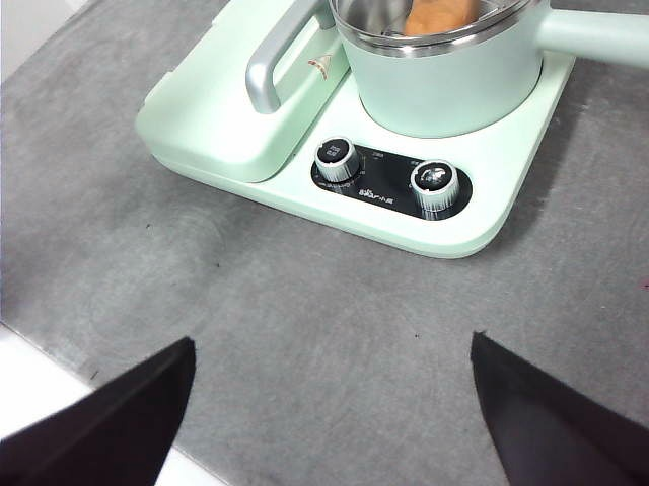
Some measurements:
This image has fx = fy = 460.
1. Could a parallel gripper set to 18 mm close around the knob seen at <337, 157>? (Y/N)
N
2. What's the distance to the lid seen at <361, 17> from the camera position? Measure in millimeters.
361 mm
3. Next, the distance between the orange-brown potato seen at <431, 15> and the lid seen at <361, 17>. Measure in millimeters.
62 mm
